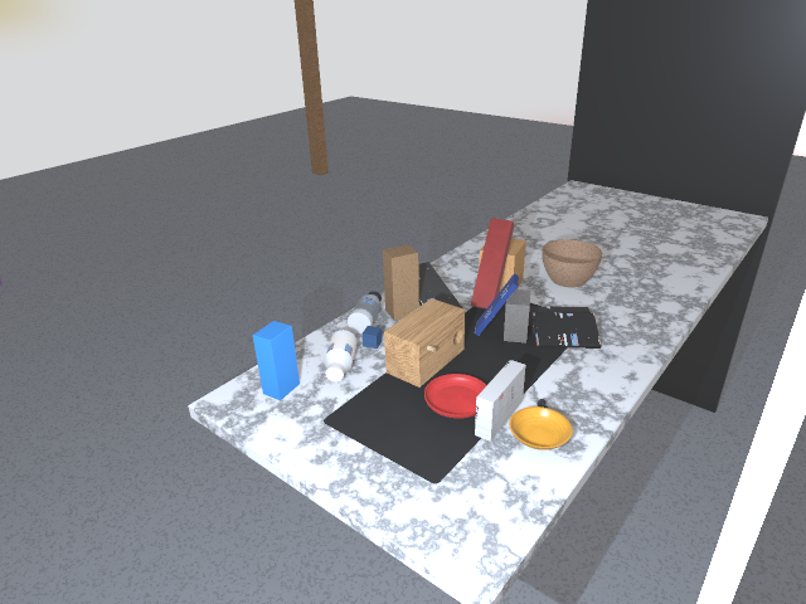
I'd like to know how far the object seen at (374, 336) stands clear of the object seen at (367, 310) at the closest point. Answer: 1.4 centimeters
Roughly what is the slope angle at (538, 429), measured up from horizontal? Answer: 2°
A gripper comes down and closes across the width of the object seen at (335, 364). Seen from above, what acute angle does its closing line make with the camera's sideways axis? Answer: 5°
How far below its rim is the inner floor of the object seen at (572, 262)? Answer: 6.1 centimeters
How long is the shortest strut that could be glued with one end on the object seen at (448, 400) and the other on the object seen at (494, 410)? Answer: 0.9 centimeters
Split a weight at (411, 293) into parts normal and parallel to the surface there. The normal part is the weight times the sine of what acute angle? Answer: 0°
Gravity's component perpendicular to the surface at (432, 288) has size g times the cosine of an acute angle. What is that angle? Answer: 13°
